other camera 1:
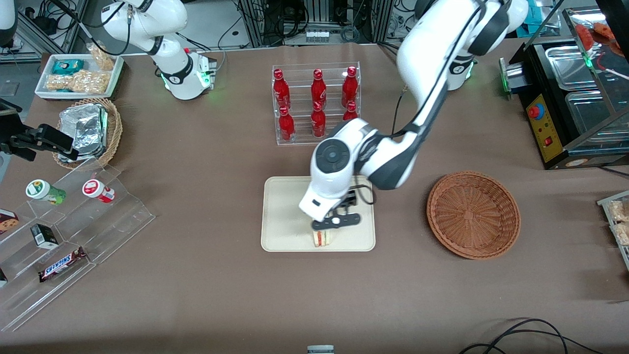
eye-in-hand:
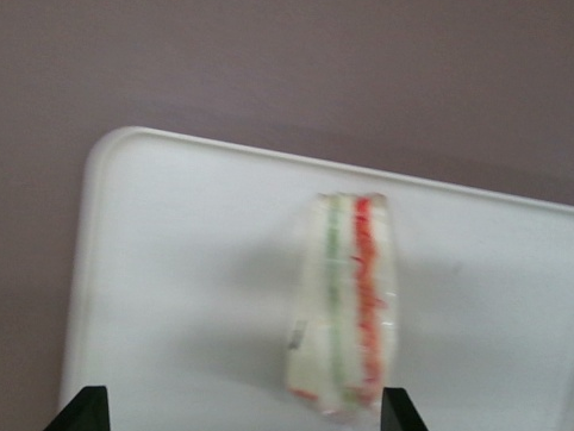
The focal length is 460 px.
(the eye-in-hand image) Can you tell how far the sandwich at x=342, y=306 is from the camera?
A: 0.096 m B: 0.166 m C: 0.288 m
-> C
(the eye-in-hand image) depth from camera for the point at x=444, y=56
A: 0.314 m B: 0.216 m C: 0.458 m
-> A
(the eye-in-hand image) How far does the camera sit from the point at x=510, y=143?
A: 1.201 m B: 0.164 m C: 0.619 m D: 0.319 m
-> D
